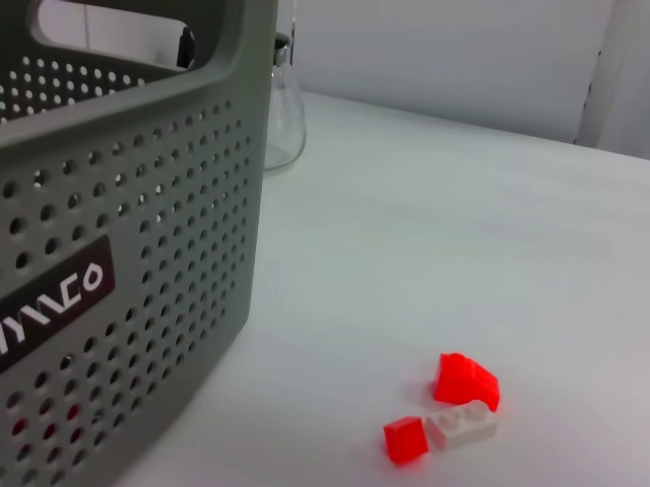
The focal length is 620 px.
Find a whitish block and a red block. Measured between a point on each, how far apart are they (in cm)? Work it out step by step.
Whitish block: at (457, 426), depth: about 28.9 cm
Red block: at (463, 380), depth: about 31.3 cm
Difference across the image: about 1.8 cm
Depth difference = 31.3 - 28.9 = 2.4 cm
Straight-line distance = sqrt(difference across the image^2 + depth difference^2) = sqrt(1.8^2 + 2.4^2) = 3.0 cm
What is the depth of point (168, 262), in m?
0.236
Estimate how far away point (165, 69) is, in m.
0.343
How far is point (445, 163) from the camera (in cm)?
64.3
